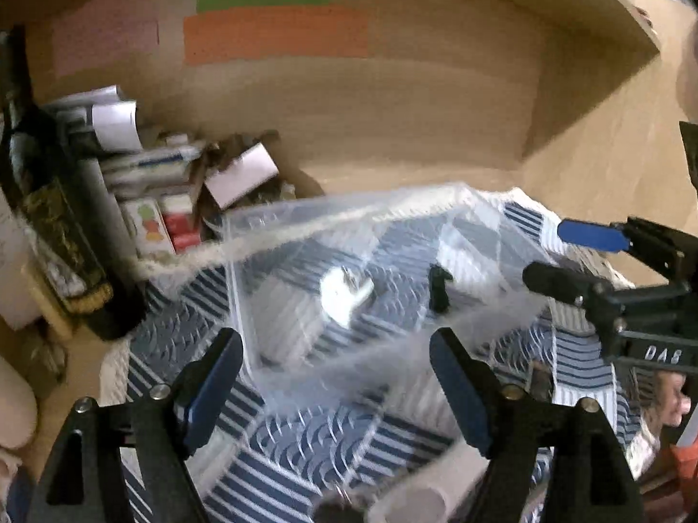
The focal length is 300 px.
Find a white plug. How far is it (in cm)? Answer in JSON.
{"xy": [344, 293], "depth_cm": 23.3}
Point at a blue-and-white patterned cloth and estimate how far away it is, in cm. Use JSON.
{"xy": [279, 488], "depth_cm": 14.3}
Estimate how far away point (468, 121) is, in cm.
37.6
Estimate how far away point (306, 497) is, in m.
0.14
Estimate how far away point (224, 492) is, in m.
0.13
